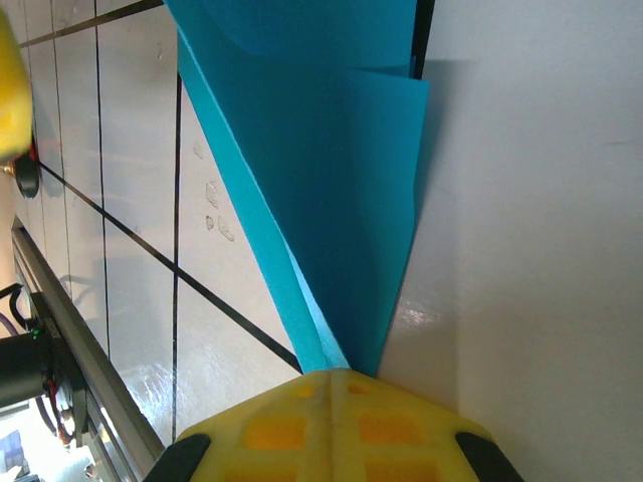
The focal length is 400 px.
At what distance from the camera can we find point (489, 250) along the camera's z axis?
0.218ft

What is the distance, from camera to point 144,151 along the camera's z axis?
0.567 ft

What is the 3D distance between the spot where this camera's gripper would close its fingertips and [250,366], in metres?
0.04

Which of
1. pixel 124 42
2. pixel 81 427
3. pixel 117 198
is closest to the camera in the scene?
pixel 124 42

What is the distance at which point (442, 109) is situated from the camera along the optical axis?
70 millimetres

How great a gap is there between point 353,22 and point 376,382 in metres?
0.07

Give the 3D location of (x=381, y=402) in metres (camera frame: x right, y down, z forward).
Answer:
(0.011, 0.029, 0.073)

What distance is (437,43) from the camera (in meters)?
0.07

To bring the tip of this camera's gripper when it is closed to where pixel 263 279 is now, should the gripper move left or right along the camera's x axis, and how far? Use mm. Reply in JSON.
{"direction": "left", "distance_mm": 19}

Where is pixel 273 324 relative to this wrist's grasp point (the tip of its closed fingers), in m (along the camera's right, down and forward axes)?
(-0.016, -0.011, 0.022)

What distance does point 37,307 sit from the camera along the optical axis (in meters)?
0.41

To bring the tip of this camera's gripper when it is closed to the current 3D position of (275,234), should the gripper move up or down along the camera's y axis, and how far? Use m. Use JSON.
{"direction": "up", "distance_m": 0.037}

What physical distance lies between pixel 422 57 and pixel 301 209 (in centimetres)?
3.5

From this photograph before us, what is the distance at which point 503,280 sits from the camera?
2.57 inches

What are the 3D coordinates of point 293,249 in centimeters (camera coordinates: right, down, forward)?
(-0.6, 0.1, 8.2)

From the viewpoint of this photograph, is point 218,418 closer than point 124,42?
Yes

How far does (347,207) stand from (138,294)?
159mm

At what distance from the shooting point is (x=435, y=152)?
0.235 feet

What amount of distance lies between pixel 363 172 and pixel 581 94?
3.6 centimetres

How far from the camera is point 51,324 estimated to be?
38.7 centimetres

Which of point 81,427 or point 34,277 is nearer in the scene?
point 81,427

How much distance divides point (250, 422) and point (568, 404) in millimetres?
51

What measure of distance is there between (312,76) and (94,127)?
19.9 centimetres

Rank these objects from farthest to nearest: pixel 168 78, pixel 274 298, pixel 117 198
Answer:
1. pixel 117 198
2. pixel 168 78
3. pixel 274 298

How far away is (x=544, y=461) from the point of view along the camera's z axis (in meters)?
0.06

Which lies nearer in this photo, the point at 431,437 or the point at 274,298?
the point at 431,437

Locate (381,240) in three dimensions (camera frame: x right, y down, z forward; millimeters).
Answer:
(12, -1, 78)
